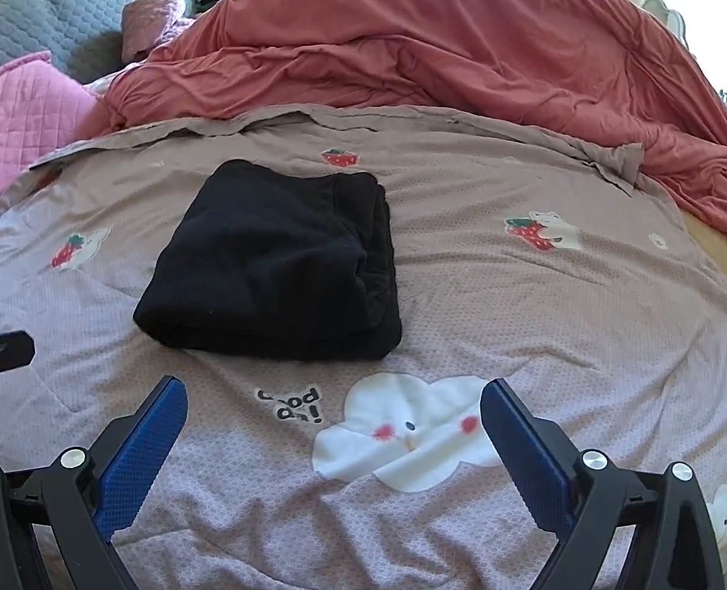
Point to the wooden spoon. I'd need a view that shows the wooden spoon, and this one doesn't.
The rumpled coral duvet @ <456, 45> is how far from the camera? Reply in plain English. 58.0 cm from the camera.
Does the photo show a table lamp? nope
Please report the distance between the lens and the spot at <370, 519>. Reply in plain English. Roughly 18.0 cm.
